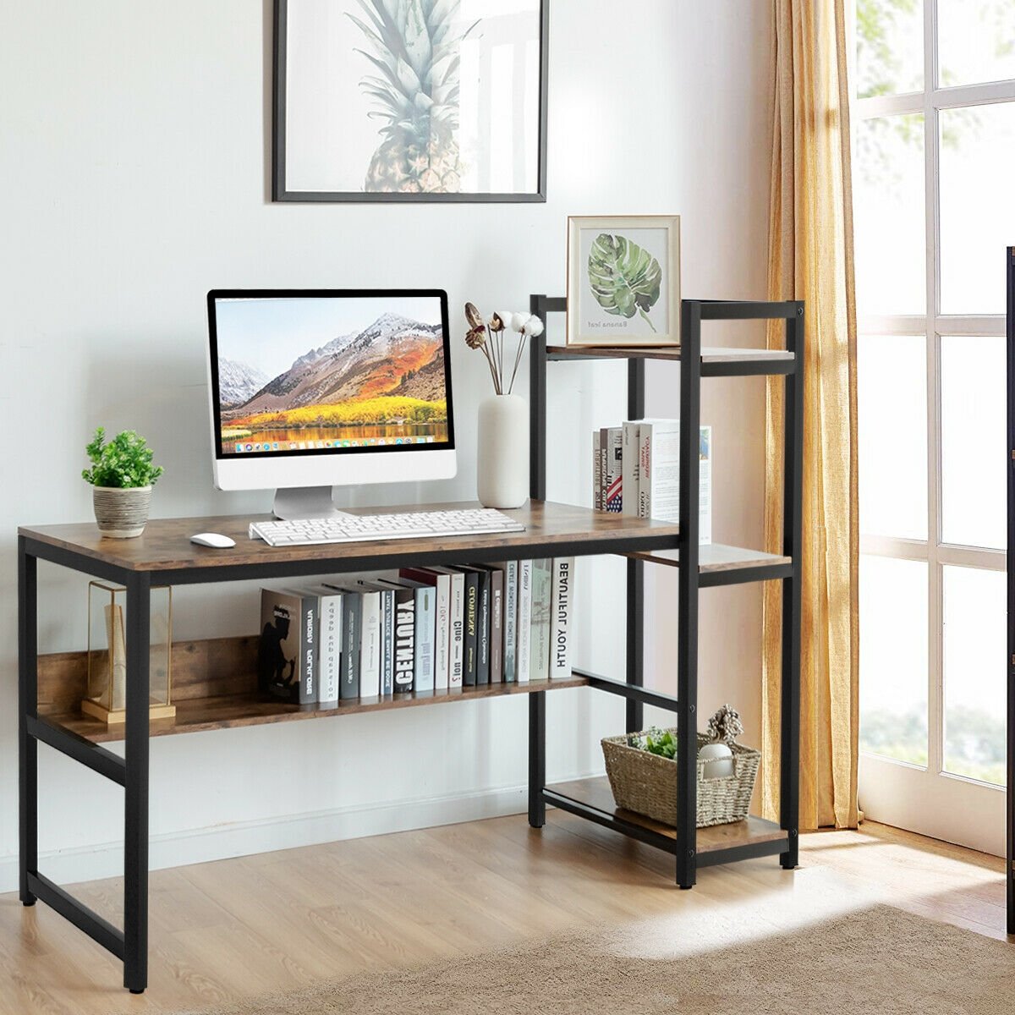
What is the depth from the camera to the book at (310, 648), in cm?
298.2
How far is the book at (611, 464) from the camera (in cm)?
325.2
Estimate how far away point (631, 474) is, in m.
3.189
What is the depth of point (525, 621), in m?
3.248
